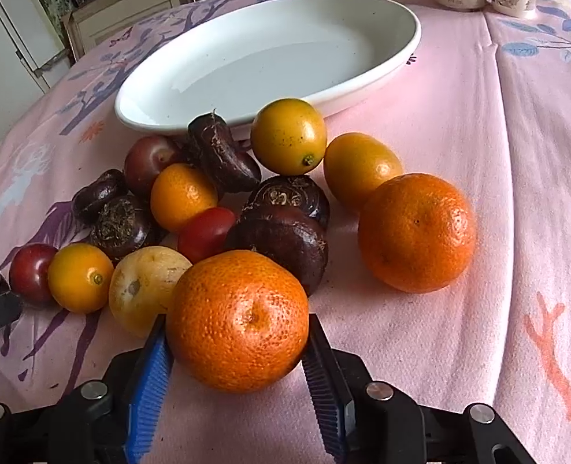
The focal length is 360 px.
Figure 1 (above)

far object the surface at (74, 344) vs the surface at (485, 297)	the surface at (74, 344)
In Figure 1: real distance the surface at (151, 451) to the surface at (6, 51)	1573 mm
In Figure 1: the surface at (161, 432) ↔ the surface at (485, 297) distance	139 mm
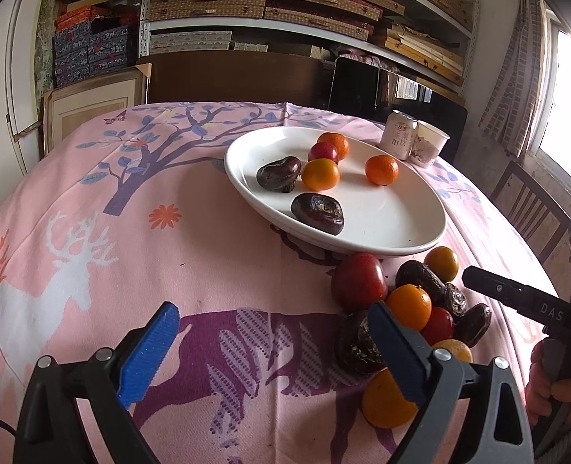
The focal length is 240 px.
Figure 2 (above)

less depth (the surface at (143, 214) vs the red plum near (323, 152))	the surface at (143, 214)
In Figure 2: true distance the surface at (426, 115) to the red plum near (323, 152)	1269 mm
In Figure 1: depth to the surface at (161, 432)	120 mm
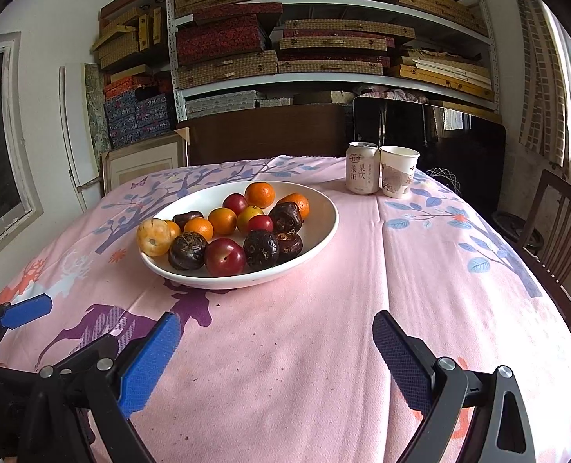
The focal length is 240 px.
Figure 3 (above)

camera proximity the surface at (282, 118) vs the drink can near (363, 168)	the drink can near (363, 168)
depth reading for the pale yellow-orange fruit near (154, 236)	235 mm
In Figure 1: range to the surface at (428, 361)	116 mm
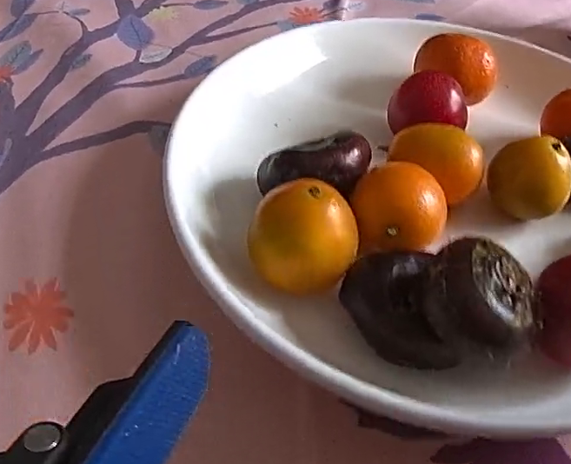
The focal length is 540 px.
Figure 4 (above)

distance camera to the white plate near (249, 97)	255 mm
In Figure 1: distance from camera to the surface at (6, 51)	962 mm
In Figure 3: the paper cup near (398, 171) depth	371 mm
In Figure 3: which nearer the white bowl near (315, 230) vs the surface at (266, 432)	the surface at (266, 432)
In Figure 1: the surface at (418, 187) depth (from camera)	122 mm
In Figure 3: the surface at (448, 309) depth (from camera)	180 mm
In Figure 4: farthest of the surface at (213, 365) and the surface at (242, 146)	the surface at (242, 146)
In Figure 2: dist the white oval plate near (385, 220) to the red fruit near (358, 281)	127 mm
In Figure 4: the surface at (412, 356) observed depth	158 mm
